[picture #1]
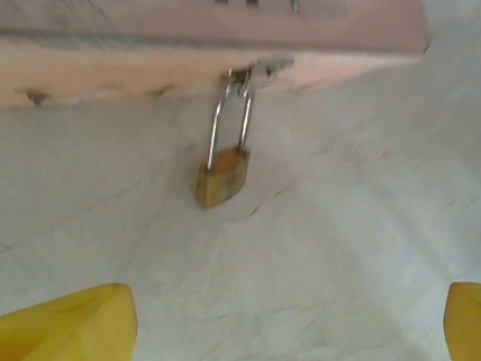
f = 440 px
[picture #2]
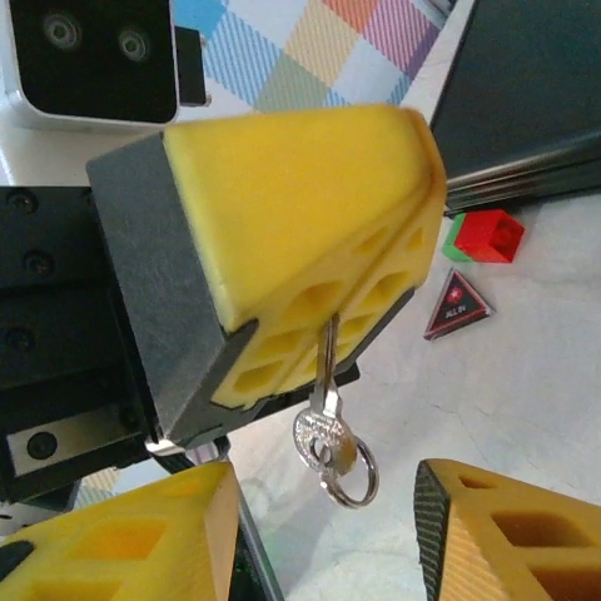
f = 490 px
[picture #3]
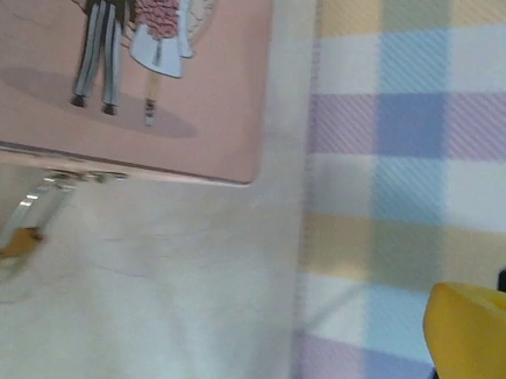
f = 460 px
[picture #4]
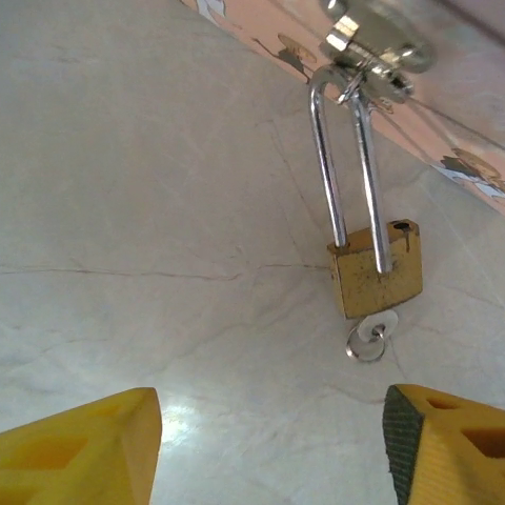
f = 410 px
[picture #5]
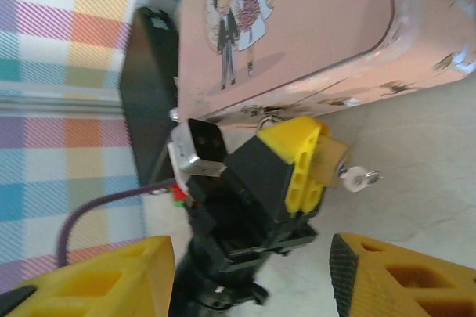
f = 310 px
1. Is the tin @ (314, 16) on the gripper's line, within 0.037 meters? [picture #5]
no
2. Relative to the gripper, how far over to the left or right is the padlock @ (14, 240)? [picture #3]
0.081 meters left
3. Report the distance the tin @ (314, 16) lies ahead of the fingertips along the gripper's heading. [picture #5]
approximately 0.116 meters
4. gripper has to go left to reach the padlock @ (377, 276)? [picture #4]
no
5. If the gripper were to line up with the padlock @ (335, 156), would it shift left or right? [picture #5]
right
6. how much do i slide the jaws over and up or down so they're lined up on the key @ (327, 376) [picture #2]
0.000 meters right, 0.015 meters up
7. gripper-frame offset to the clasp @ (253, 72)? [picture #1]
0.014 meters left, 0.015 meters up, 0.116 meters forward
